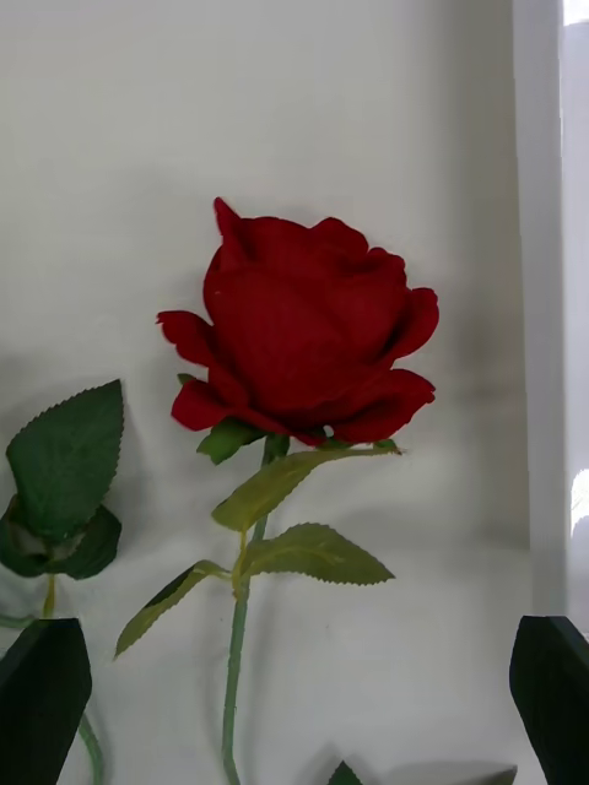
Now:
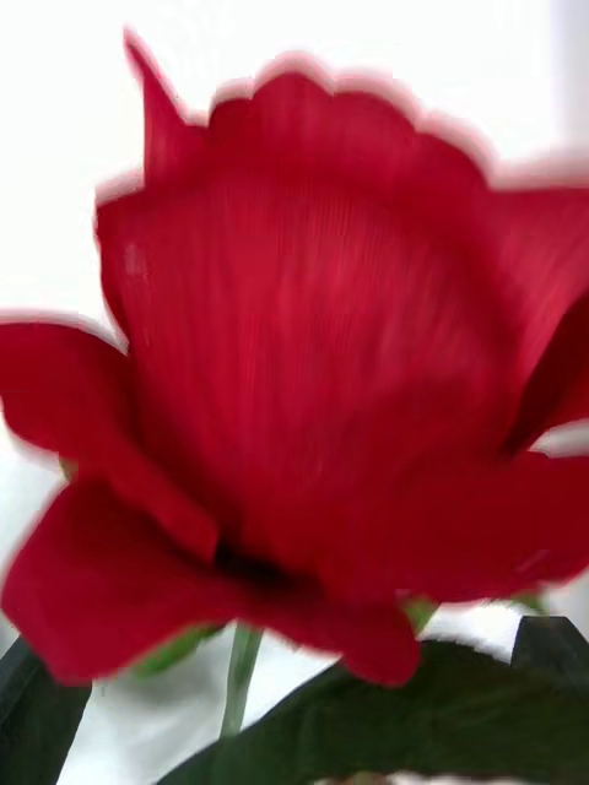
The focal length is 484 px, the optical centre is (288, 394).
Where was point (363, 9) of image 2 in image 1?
[338, 132]
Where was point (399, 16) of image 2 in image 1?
[358, 135]
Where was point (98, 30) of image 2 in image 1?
[195, 154]
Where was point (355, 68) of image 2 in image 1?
[332, 166]
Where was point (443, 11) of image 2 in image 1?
[384, 131]
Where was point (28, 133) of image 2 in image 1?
[160, 209]
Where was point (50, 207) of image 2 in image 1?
[170, 247]
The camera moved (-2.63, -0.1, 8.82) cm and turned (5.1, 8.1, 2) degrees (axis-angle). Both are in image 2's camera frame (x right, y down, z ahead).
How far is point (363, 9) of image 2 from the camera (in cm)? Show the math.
Match in image 1: (338, 132)
Lens distortion: too large to triangulate
Depth by eye ≈ 10.0 cm
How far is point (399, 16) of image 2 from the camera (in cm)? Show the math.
Match in image 1: (358, 135)
Lens distortion: too large to triangulate
Depth by eye ≈ 10.1 cm
